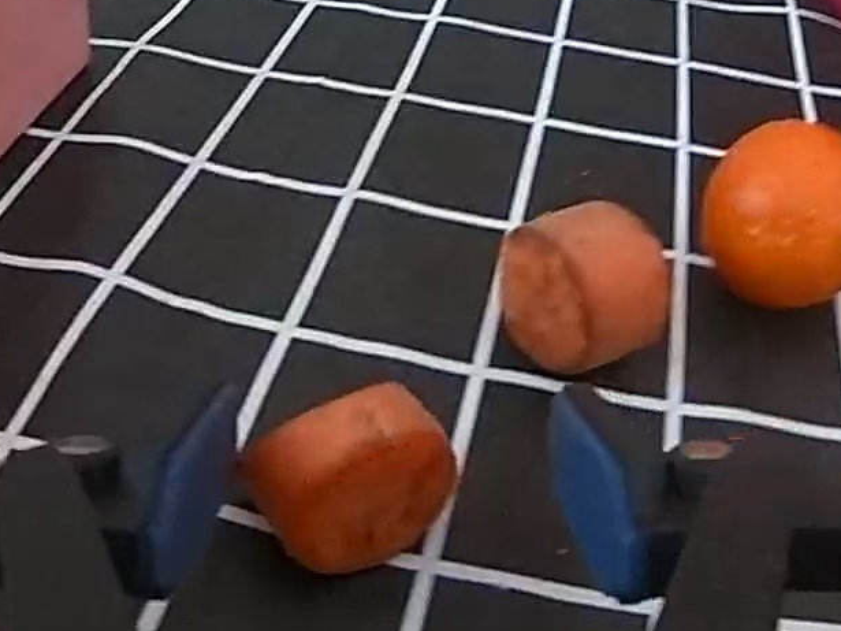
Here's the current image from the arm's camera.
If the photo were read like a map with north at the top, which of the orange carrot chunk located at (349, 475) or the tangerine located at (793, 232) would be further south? the orange carrot chunk
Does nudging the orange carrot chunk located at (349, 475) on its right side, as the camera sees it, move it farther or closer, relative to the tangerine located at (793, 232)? farther
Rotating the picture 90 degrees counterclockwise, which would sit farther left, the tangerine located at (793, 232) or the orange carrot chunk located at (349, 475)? the tangerine
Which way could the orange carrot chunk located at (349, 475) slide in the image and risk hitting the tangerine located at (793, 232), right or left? right
